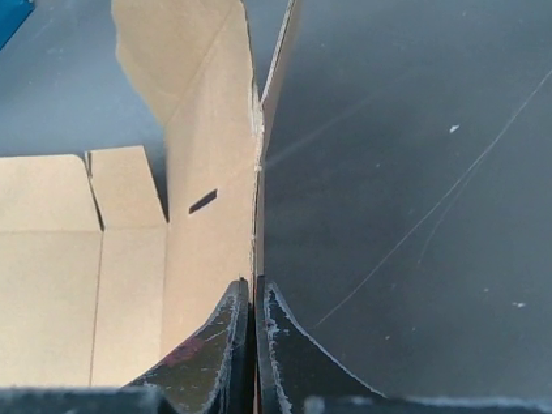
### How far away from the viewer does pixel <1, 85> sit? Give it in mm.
433mm

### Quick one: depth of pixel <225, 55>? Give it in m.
0.220m

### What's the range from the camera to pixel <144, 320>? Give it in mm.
343mm

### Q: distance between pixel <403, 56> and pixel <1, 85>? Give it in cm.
33.1cm

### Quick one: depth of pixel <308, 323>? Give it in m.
0.323m

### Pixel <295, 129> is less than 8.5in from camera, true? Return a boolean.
false

